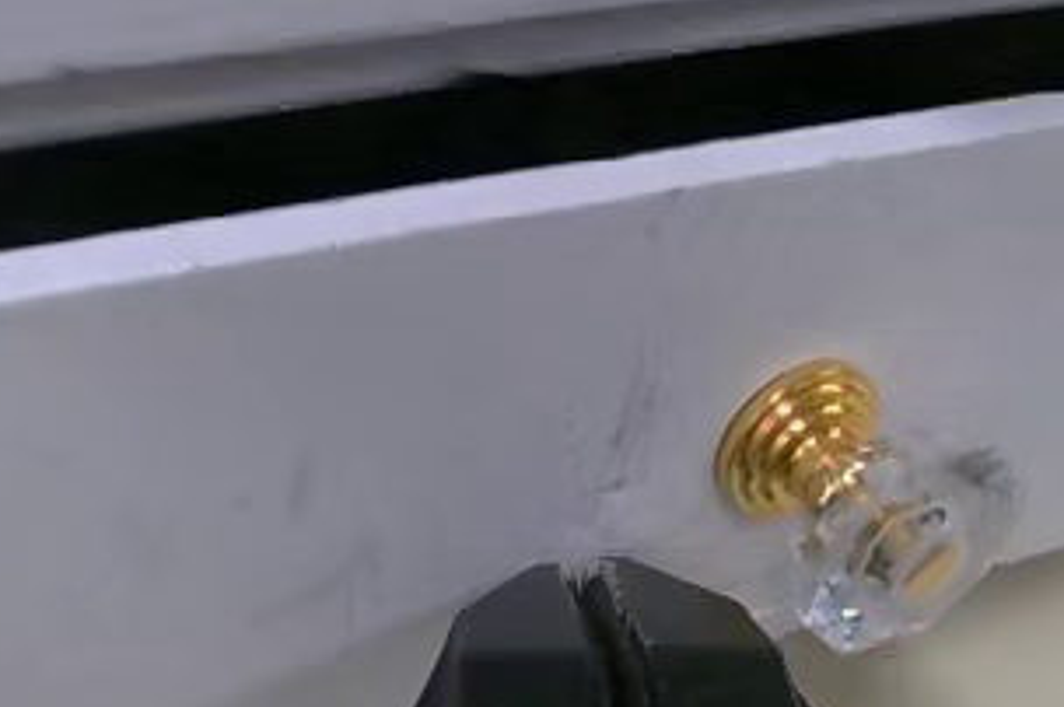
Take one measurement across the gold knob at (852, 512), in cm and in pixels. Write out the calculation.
True size ≈ 2.1 cm
Opposite edges: (724, 433), (971, 586)
Size in the image = √((971 − 724)² + (586 − 433)²) = 291 px
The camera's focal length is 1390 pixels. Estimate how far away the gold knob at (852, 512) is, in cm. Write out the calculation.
Depth = focal length × true size / size in the image = 1390 × 2.1 / 291 = 10.0 cm
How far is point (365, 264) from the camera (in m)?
0.078
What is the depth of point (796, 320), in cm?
9.4
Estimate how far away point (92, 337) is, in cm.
7.4
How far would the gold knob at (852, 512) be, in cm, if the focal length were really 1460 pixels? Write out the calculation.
Depth = focal length × true size / size in the image = 1460 × 2.1 / 291 = 10.5 cm
